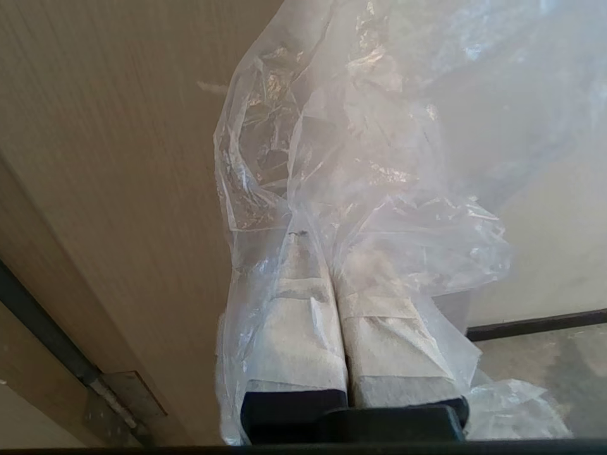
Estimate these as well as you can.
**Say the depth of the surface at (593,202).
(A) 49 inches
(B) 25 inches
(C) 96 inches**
B

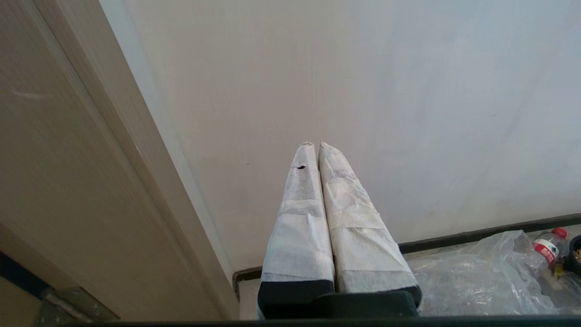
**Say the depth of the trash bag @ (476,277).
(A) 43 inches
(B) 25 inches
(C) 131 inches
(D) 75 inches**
B

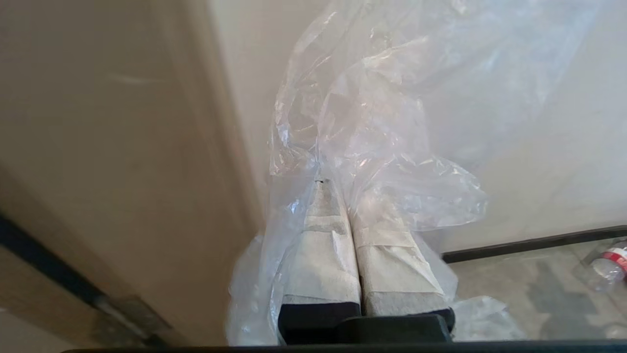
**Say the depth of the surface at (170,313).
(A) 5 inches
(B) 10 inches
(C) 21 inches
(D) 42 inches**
C

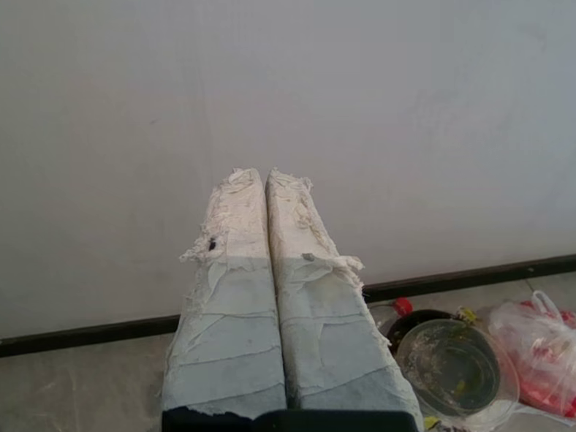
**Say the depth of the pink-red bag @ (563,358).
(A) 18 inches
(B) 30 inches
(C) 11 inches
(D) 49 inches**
B

